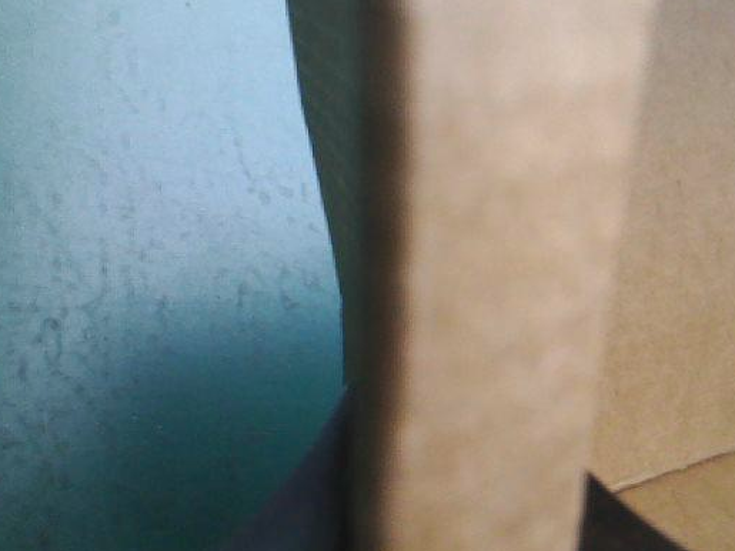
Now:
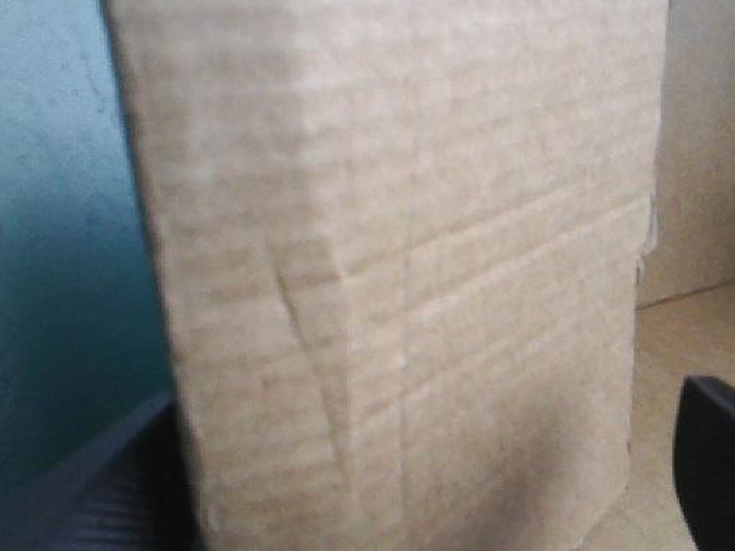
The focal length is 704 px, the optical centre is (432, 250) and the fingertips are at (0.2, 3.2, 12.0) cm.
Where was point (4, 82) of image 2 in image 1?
[170, 167]
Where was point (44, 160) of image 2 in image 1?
[203, 236]
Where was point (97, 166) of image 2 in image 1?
[247, 240]
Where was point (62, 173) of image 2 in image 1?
[217, 248]
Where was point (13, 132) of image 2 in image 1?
[177, 212]
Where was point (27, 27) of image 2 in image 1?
[189, 119]
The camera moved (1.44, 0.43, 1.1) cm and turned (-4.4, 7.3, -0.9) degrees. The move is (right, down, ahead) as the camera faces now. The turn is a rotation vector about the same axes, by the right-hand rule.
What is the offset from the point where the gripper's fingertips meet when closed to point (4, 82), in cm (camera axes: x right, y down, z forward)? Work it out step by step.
In image 1: (170, 167)
Lens distortion: too large to triangulate
Estimated depth ≈ 27.2 cm
Right of the camera ≈ -16.3 cm
Down from the camera ≈ -6.4 cm
Offset = (right, down, depth) - fingertips = (-16.3, -6.4, 27.2) - (0.2, 3.2, 12.0) = (-16.5, -9.6, 15.2) cm
Between the fingers? no
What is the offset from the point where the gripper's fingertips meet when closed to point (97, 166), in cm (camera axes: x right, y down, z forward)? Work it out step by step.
In image 1: (247, 240)
Lens distortion: too large to triangulate
Estimated depth ≈ 28.7 cm
Right of the camera ≈ -13.5 cm
Down from the camera ≈ -3.4 cm
Offset = (right, down, depth) - fingertips = (-13.5, -3.4, 28.7) - (0.2, 3.2, 12.0) = (-13.7, -6.6, 16.7) cm
Between the fingers? no
